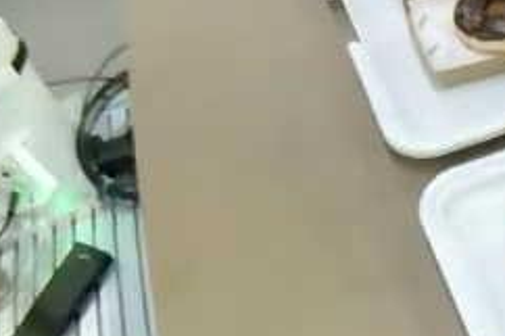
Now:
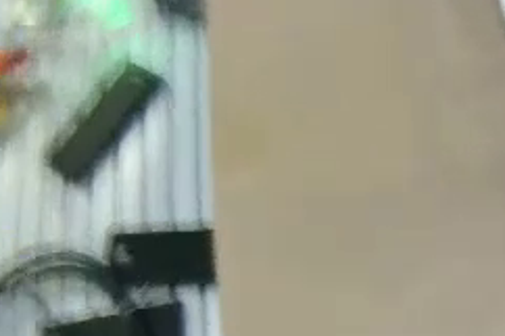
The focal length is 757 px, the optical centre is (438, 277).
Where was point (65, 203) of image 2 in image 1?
out of view
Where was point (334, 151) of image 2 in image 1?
[256, 276]
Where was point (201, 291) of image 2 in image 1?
out of view
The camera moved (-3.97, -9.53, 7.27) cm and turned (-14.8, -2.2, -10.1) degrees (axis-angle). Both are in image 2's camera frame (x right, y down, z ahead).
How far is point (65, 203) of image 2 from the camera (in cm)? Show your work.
In image 1: out of view, so can't triangulate
Depth ≈ 72.2 cm
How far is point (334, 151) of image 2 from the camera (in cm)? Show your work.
In image 1: (256, 276)
Lens distortion: small
With the camera's turn undone = (256, 276) rotated by (14.8, 2.2, 10.1) degrees = (301, 47)
Shift in y = 47 − 151 = -104 px
Pixels from centre = 47 − 277 = -230 px
Depth = (focal length × move down − pixels from centre × move ahead) ÷ shift = (757 × (-9.53) − (-230) × 7.27) ÷ (-104) = (-7214.21 − (-1672.1)) ÷ (-104) = -5542.11 ÷ (-104) = 53.3 cm
